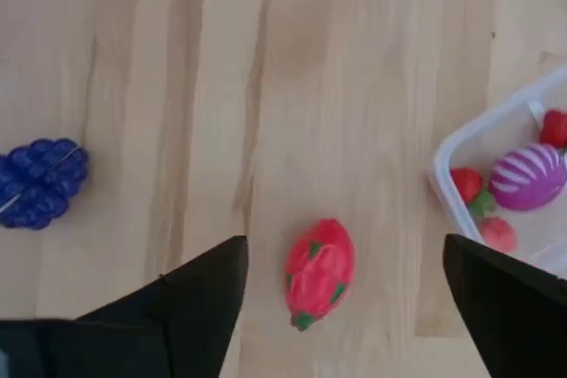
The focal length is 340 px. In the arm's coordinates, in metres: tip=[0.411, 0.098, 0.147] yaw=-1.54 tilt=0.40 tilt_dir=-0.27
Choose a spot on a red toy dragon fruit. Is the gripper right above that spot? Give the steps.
Red toy dragon fruit: pixel (321, 258)
Going straight down, the gripper lands at: (301, 218)
Gap right in the picture ≈ 0.009 m
Gap up in the picture ≈ -0.023 m
Picture right, in the arm's axes = (cos(yaw), sin(yaw)) = (cos(-1.54), sin(-1.54)) = (0.031, -1.000)
Picture up, in the arm's axes = (-sin(yaw), cos(yaw)) = (1.000, 0.031)
Move = gap right · picture right + gap up · picture up = 0.009 · (0.031, -1.000) + (-0.023) · (1.000, 0.031) = (-0.023, -0.010) m
New position = tip + move = (0.411, 0.098) + (-0.023, -0.010) = (0.388, 0.088) m
Length of the move = √((-0.023)² + (-0.010)²) = 0.025 m
Lined up (within 0.02 m)? 0.025 ≥ 0.02, so no
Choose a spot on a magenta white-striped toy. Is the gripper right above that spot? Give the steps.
Magenta white-striped toy: pixel (528, 174)
Going straight down, the gripper lands at: (301, 218)
Gap right in the picture ≈ 0.160 m
Gap up in the picture ≈ 0.032 m
Picture right, in the arm's axes = (cos(yaw), sin(yaw)) = (cos(-1.54), sin(-1.54)) = (0.031, -1.000)
Picture up, in the arm's axes = (-sin(yaw), cos(yaw)) = (1.000, 0.031)
Move = gap right · picture right + gap up · picture up = 0.160 · (0.031, -1.000) + 0.032 · (1.000, 0.031) = (0.037, -0.159) m
New position = tip + move = (0.411, 0.098) + (0.037, -0.159) = (0.448, -0.061) m
Length of the move = √(0.037² + (-0.159)²) = 0.163 m
Lined up (within 0.02 m)? 0.163 ≥ 0.02, so no
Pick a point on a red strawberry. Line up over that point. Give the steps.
Red strawberry: pixel (468, 180)
Going straight down, the gripper lands at: (301, 218)
Gap right in the picture ≈ 0.122 m
Gap up in the picture ≈ 0.029 m
Picture right, in the arm's axes = (cos(yaw), sin(yaw)) = (cos(-1.54), sin(-1.54)) = (0.031, -1.000)
Picture up, in the arm's axes = (-sin(yaw), cos(yaw)) = (1.000, 0.031)
Move = gap right · picture right + gap up · picture up = 0.122 · (0.031, -1.000) + 0.029 · (1.000, 0.031) = (0.033, -0.121) m
New position = tip + move = (0.411, 0.098) + (0.033, -0.121) = (0.444, -0.023) m
Length of the move = √(0.033² + (-0.121)²) = 0.125 m
Lined up to begin with (within 0.02 m)? 0.125 ≥ 0.02, so no
